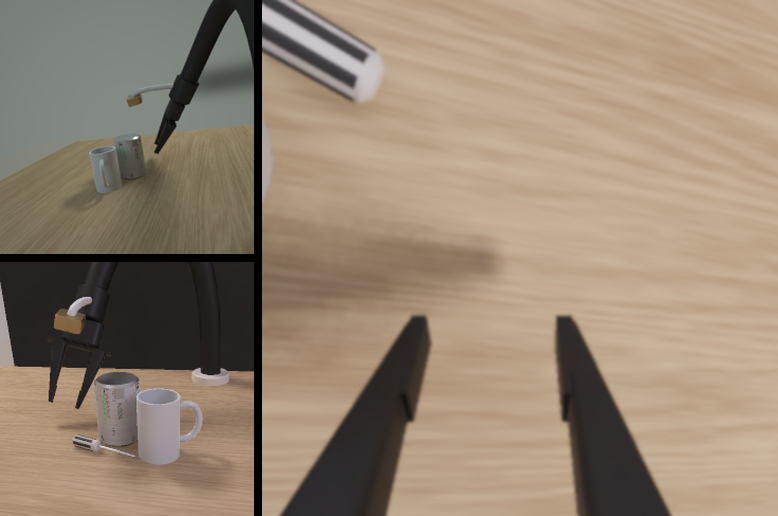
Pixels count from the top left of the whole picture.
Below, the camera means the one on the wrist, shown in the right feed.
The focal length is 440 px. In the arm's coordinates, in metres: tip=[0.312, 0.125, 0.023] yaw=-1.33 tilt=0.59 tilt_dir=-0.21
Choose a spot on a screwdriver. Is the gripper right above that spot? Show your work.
Screwdriver: pixel (281, 29)
Going straight down, the gripper lands at: (474, 312)
Error right in the picture: about -0.066 m
Error up in the picture: about 0.102 m
Picture right, in the arm's axes = (cos(yaw), sin(yaw)) = (cos(-1.33), sin(-1.33)) = (0.238, -0.971)
Picture up, in the arm's axes = (-sin(yaw), cos(yaw)) = (0.971, 0.238)
Move = error right * picture right + error up * picture up = -0.066 * (0.238, -0.971) + 0.102 * (0.971, 0.238) = (0.083, 0.088) m
Goal = tip + move = (0.312, 0.125) + (0.083, 0.088) = (0.395, 0.213) m
Distance to move = sqrt(0.083^2 + 0.088^2) = 0.121 m
Lined up (within 0.02 m)? 0.121 >= 0.02, so no
